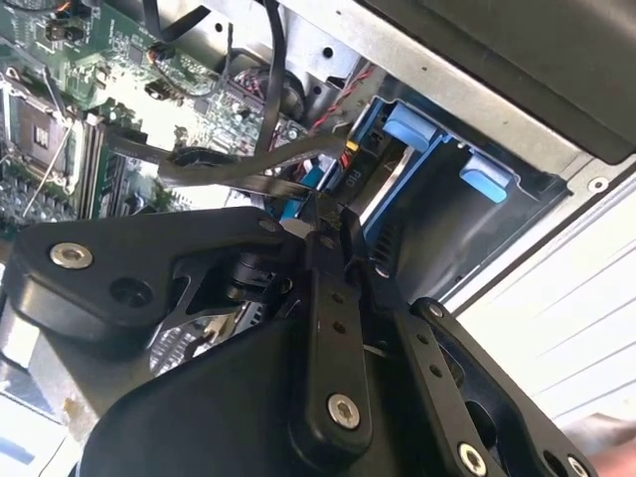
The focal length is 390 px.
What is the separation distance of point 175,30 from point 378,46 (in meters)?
0.17

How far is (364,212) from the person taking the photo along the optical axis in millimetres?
160

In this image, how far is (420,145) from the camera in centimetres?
13.1

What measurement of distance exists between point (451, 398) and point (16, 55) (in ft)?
1.32

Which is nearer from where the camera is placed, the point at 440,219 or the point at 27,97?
the point at 440,219

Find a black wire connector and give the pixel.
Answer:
(350,177)

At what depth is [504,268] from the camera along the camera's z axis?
0.459 ft

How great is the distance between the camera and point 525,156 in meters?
0.12

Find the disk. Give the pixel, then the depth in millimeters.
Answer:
(371,186), 152 millimeters

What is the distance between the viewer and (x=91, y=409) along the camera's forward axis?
0.06m

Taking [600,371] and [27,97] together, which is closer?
[27,97]

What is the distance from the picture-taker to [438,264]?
19.4cm

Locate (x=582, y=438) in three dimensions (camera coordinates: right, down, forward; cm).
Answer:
(41.2, 31.2, 60.3)

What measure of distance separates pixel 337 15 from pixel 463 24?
33 millimetres

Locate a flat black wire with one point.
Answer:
(238, 179)

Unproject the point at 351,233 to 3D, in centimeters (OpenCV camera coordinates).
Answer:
(1.2, -0.2, 13.7)

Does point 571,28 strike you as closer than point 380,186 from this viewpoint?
Yes

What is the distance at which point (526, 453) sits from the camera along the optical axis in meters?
0.08

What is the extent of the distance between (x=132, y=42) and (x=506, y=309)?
1.252ft

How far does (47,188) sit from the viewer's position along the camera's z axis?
0.39 metres
